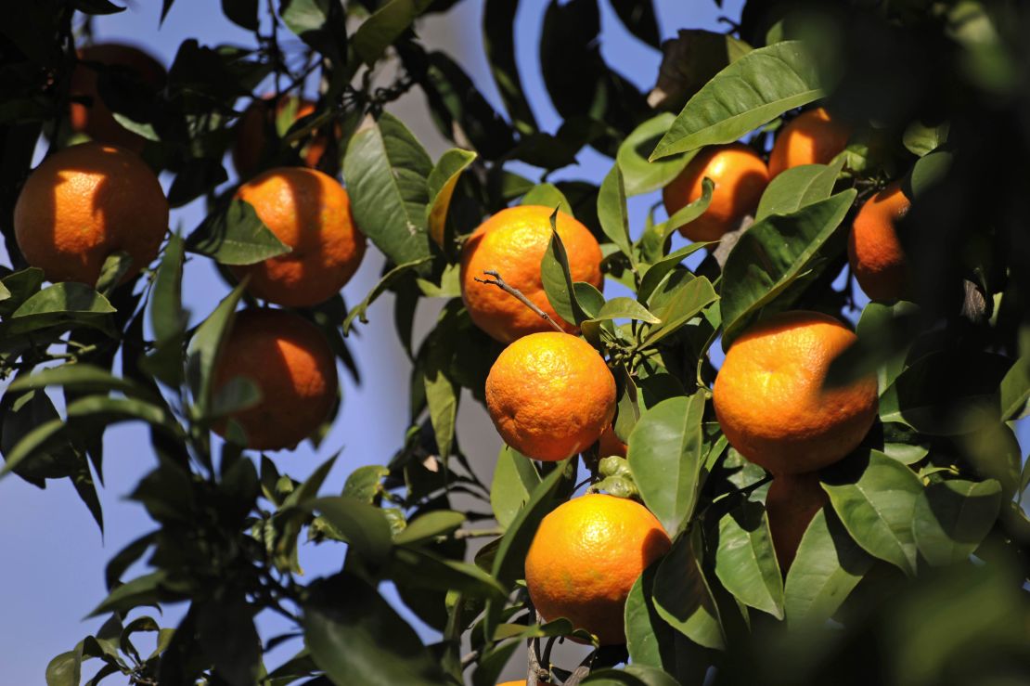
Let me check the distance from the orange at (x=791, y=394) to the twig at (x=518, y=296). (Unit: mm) roughly 159 mm
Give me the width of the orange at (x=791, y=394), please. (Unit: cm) roughly 7.1 cm
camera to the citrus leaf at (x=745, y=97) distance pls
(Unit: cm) roughly 79.0 cm
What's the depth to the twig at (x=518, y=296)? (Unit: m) roughly 0.809 m
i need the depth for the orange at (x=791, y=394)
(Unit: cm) roughly 71.4 cm
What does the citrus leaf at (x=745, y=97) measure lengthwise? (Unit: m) roughly 0.091 m
